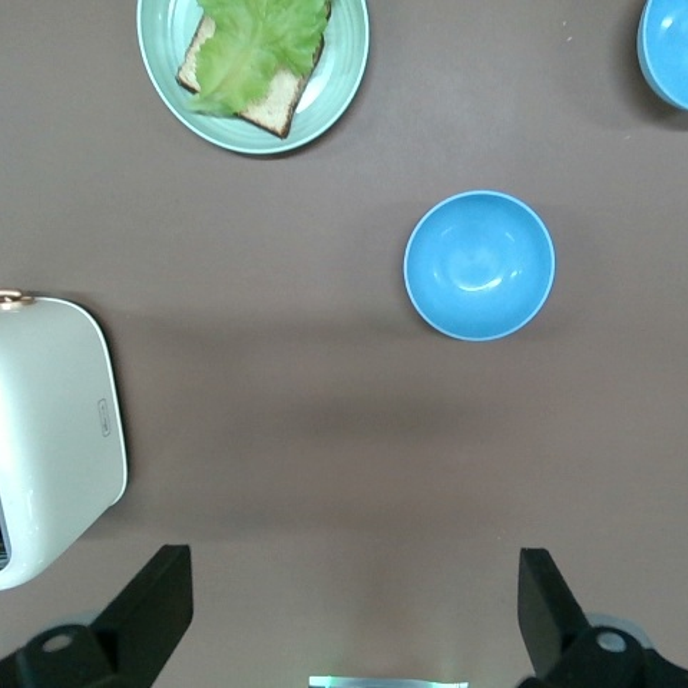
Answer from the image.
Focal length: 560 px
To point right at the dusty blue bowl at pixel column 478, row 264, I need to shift 9 cm to the right and 11 cm up.
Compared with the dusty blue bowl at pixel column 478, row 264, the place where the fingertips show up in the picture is lower.
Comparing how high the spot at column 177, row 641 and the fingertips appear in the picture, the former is lower.
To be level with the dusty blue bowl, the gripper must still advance 38 cm.
